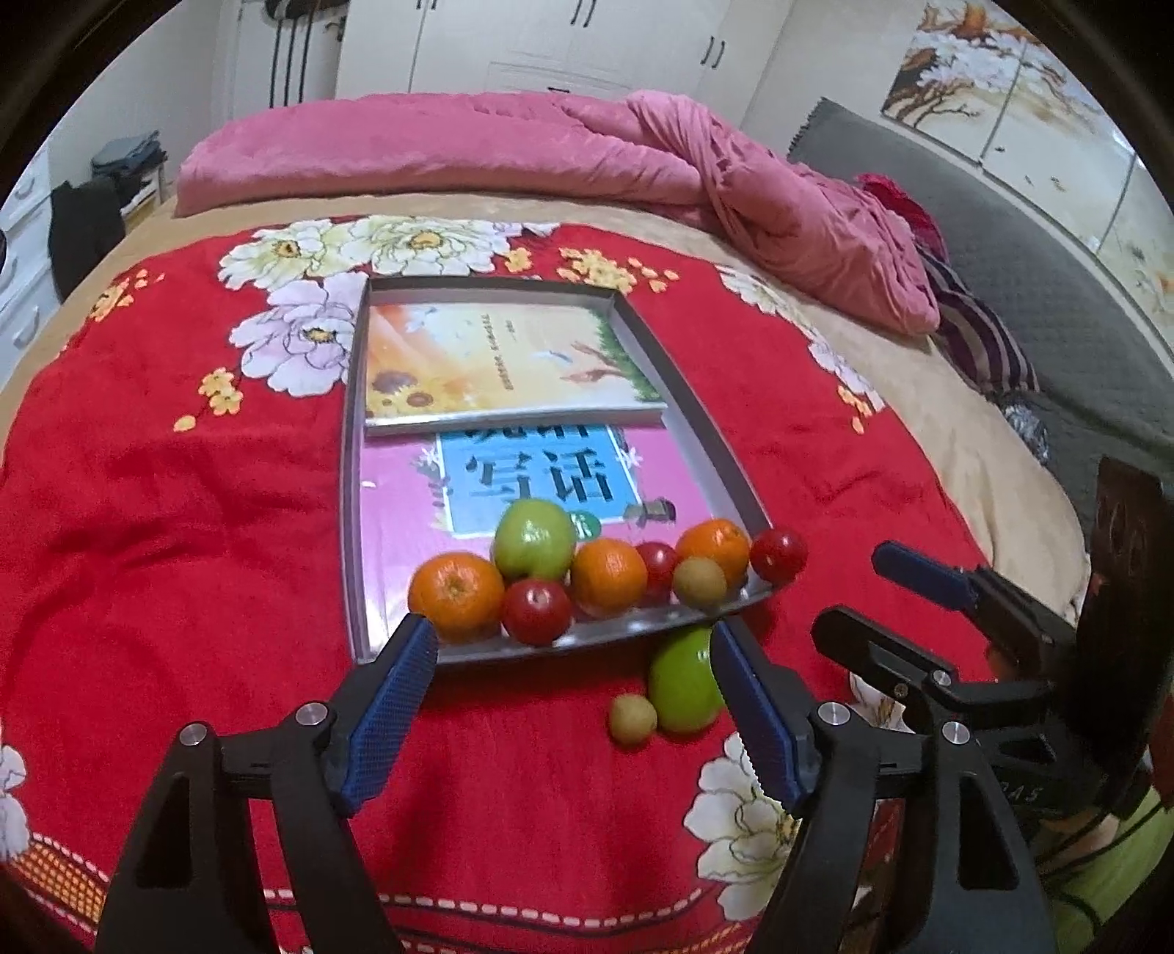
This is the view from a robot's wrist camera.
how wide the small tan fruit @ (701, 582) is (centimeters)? 2.6 cm.
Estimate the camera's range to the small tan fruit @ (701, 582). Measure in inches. 7.9 in.
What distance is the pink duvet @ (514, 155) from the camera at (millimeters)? 539 mm.
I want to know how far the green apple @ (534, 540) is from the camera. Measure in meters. 0.193 m.
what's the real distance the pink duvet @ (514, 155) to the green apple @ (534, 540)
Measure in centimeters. 65.3 cm.
